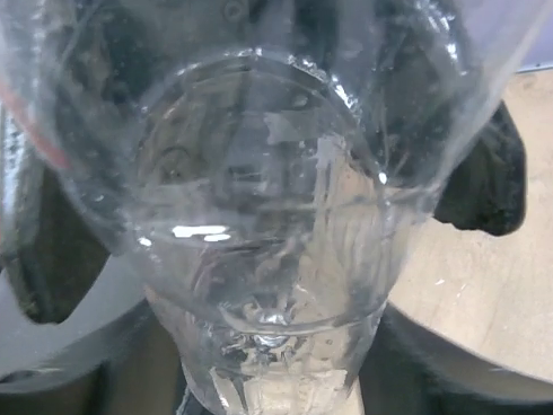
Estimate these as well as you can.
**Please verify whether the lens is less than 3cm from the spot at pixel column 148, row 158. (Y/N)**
N.

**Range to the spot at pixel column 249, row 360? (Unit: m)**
About 0.086m.

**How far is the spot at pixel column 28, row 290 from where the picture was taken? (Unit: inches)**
About 2.1in.

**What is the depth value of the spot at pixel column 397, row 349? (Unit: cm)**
About 8.8cm.

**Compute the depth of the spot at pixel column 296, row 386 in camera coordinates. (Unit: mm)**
About 93mm.

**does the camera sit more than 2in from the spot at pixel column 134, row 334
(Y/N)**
Y.

